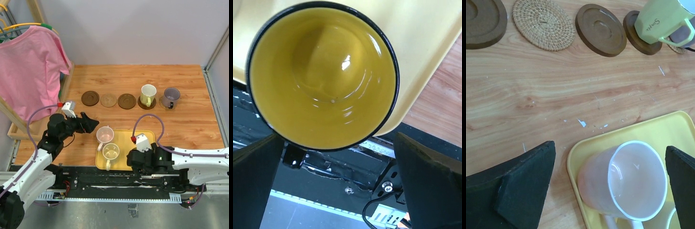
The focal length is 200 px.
Distance between end-effector fingertips and the yellow tray at pixel (x=675, y=129)? Approx. 11.9 inches.
What's the remaining forward stroke to the pink cup at pixel (x=622, y=179)? Approx. 1.7 inches.
With respect to the gripper, is the pink cup at pixel (x=622, y=179) located on the left or on the right? Right.
